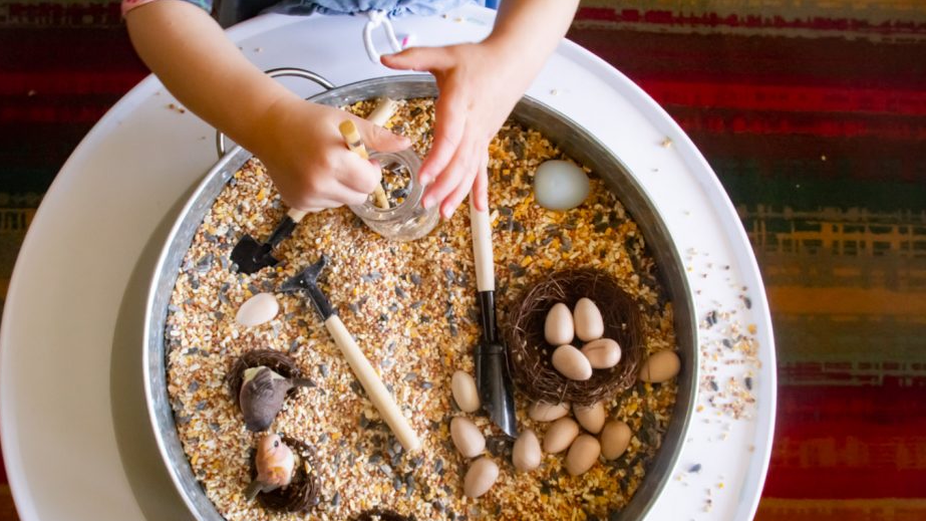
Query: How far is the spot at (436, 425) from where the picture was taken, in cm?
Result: 77.7
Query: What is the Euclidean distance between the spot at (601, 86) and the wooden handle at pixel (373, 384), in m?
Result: 0.276
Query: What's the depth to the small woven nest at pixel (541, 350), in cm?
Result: 77.1
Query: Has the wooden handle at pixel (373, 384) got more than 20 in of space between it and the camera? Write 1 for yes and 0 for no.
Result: 1
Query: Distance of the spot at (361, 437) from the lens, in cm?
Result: 76.8
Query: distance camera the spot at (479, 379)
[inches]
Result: 30.1
